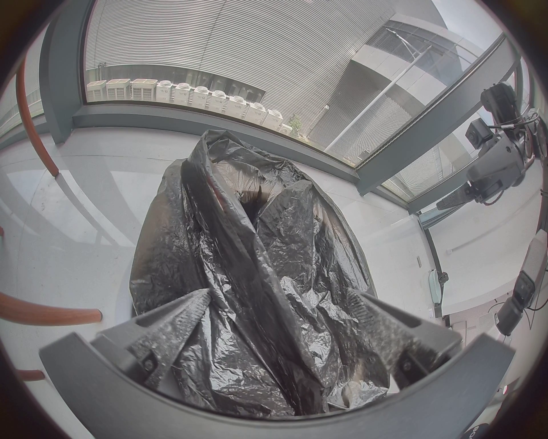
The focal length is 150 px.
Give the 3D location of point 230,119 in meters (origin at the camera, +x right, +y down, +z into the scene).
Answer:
(-0.162, -0.375, 0.485)

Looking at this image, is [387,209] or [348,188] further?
[387,209]

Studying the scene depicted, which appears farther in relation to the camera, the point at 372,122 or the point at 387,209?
the point at 387,209

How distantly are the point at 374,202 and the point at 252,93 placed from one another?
3.357 ft

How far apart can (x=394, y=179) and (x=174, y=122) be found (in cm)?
155.6

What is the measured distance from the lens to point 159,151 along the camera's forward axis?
1.159ft

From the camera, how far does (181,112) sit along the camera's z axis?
1.267 ft

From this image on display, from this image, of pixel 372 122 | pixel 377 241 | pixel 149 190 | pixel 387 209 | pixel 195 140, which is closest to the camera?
pixel 149 190

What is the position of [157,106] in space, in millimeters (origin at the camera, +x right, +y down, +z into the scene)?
(-397, -386, 346)

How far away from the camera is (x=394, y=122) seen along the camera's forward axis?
0.551m

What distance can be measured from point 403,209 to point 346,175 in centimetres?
140.4

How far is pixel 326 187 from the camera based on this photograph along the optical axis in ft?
2.230

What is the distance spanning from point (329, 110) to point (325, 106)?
28mm

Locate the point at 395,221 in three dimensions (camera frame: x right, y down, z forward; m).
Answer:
(1.086, 0.014, 1.092)

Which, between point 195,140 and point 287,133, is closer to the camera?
point 195,140

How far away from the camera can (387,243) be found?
0.806 meters

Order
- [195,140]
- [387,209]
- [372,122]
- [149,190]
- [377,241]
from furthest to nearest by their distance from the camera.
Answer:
[387,209] → [377,241] → [372,122] → [195,140] → [149,190]

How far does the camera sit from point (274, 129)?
0.565m

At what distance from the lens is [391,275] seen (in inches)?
26.63

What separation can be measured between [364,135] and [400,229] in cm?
97.1

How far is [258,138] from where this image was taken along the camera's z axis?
514mm

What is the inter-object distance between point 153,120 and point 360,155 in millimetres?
1009

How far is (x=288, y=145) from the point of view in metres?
0.587
